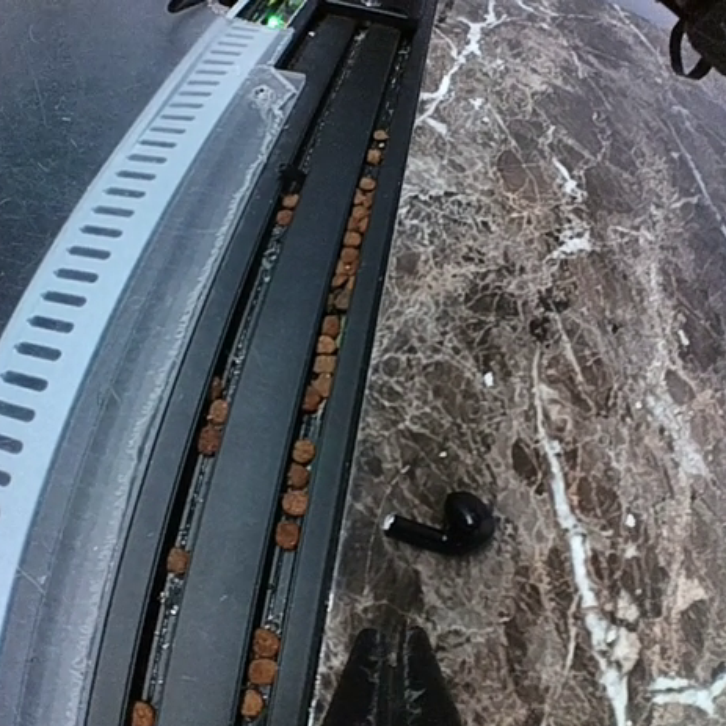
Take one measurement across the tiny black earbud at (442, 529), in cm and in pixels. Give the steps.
Real span ≈ 2.6 cm
Edges: (406, 542), (492, 512)
Apparent span = sqrt((492 - 406)^2 + (542 - 512)^2) = 91 px
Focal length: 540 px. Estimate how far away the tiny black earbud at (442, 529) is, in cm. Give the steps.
Depth = focal length * real span / apparent span = 540 * 2.6 / 91 = 15.4 cm
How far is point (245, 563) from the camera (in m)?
0.141
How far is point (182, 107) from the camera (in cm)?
22.1
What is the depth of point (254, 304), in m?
0.181
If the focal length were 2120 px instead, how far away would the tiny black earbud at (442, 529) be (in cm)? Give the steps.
Depth = focal length * real span / apparent span = 2120 * 2.6 / 91 = 60.6 cm
